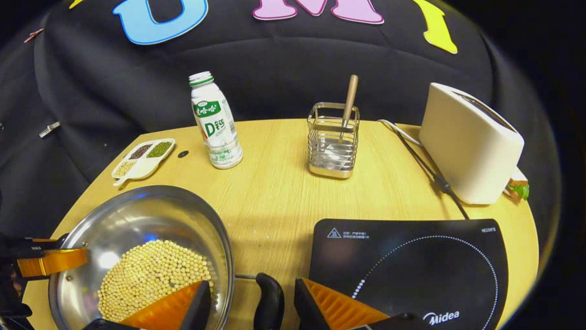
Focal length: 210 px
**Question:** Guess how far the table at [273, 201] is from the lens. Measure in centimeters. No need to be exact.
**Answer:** 31 centimeters

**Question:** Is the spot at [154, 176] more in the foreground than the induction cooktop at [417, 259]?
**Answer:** no

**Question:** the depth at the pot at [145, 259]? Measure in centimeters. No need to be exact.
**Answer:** 19 centimeters

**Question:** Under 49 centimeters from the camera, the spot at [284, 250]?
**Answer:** yes

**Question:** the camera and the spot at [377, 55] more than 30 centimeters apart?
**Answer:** yes

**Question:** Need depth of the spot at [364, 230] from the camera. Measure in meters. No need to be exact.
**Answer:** 0.20 meters

